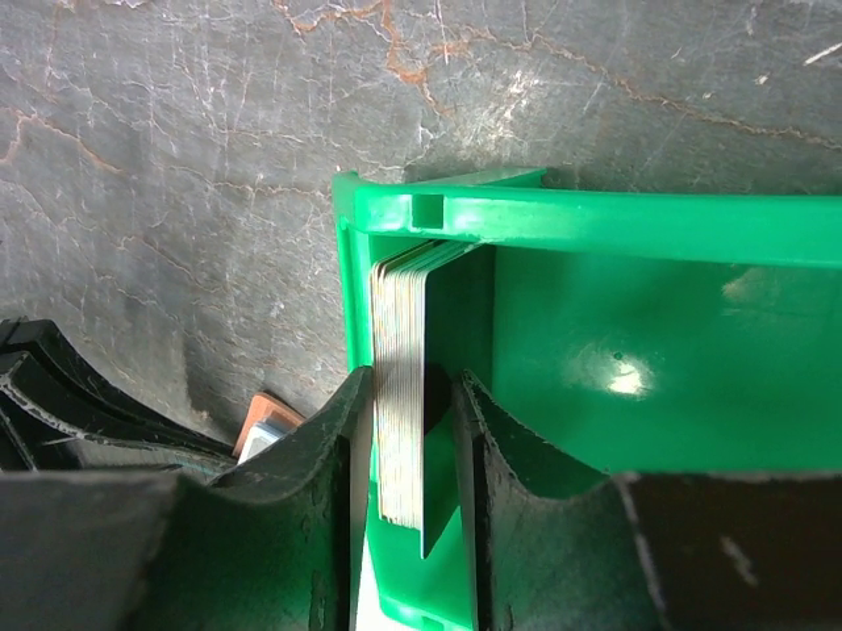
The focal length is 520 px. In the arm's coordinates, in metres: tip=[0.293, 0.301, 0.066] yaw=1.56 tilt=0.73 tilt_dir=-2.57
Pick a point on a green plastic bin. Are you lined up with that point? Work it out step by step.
Green plastic bin: pixel (667, 341)
Where the gripper would land if lowered straight down: (411, 378)
Error right in the picture ≈ 0.066 m
Error up in the picture ≈ 0.005 m
Picture right, in the arm's axes = (cos(yaw), sin(yaw)) = (cos(1.56), sin(1.56)) = (0.011, 1.000)
Picture up, in the arm's axes = (-sin(yaw), cos(yaw)) = (-1.000, 0.011)
Move = error right × picture right + error up × picture up = 0.066 × (0.011, 1.000) + 0.005 × (-1.000, 0.011) = (-0.004, 0.066) m
New position = tip + move = (0.293, 0.301) + (-0.004, 0.066) = (0.289, 0.367) m
Distance to move = √((-0.004)² + 0.066²) = 0.066 m
Lined up (within 0.02 m)? 0.066 ≥ 0.02, so no
